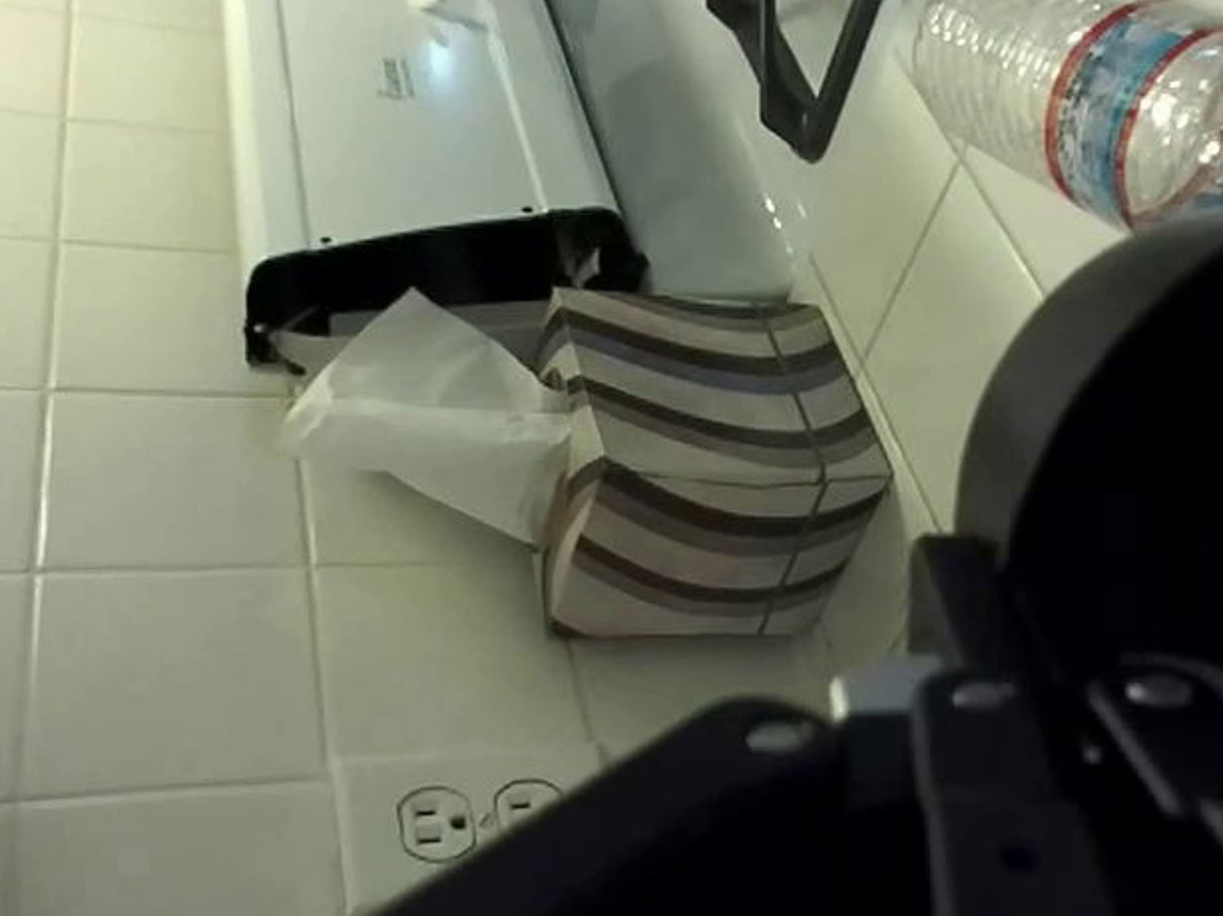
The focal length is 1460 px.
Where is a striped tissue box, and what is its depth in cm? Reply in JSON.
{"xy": [728, 470], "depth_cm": 59.3}
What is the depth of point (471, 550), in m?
0.680
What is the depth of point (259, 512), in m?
0.661
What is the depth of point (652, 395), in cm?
61.2
